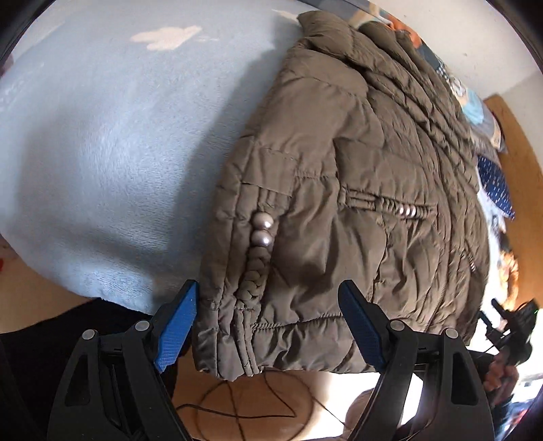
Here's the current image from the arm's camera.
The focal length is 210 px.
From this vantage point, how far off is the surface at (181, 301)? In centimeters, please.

The camera is 8.7 centimeters from the surface at (181, 301).

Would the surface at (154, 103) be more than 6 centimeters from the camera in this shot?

Yes.

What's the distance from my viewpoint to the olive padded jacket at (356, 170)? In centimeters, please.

About 13.4 centimeters from the camera.

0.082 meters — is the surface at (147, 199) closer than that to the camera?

No.

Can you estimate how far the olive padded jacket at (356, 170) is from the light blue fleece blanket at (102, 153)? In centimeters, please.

Somewhere around 18.7 centimeters.

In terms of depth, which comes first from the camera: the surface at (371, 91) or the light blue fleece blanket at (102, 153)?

That would be the light blue fleece blanket at (102, 153).

